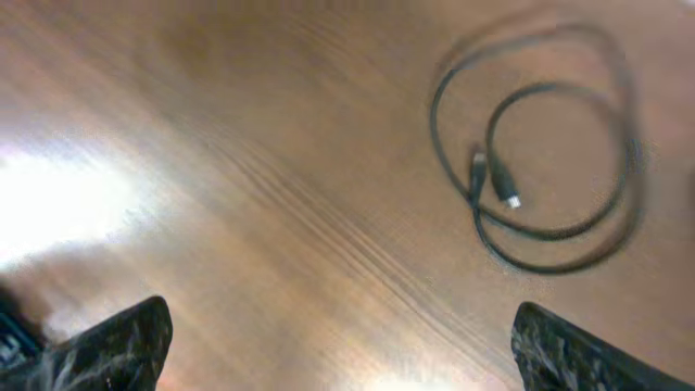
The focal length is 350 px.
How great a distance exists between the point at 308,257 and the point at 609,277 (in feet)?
1.005

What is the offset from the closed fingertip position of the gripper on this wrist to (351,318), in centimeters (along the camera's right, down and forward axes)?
(0.8, 10.1, 28.8)

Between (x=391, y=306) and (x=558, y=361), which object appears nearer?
(x=558, y=361)

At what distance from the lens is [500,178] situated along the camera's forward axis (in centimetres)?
36.8

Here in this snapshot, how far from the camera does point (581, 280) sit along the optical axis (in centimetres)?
34.8

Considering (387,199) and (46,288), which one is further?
(46,288)

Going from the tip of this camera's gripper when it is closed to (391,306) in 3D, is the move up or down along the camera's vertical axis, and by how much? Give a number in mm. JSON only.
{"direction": "down", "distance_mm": 86}

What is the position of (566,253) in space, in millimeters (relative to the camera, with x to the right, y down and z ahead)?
(224, 60, 352)

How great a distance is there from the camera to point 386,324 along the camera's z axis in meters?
0.376

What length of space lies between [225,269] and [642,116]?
1.553 ft

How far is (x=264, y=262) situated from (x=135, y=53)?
12.74 inches

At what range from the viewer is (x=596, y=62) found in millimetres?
362

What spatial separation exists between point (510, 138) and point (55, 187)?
56.6 cm

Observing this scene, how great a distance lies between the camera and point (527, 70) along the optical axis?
1.224ft

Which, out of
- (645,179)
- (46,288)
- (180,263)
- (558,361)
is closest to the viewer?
(558,361)

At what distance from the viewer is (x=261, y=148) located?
0.417 meters

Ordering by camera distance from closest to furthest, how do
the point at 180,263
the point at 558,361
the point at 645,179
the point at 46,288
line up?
the point at 558,361, the point at 645,179, the point at 180,263, the point at 46,288

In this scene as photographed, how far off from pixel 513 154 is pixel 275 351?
13.22 inches

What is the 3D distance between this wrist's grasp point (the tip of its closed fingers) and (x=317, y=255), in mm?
304

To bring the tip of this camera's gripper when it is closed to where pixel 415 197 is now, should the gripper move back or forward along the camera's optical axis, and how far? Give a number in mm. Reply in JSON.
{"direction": "forward", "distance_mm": 287}

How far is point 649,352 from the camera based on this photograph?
333mm

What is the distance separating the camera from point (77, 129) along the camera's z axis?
0.462m

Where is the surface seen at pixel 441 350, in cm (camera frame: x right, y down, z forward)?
(10.1, 16.2, 36.5)

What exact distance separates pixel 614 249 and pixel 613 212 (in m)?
0.037

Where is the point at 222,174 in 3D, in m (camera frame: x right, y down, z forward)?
(-0.147, -0.024, 0.423)

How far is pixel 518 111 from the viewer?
1.218 ft

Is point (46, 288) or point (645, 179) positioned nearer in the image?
point (645, 179)
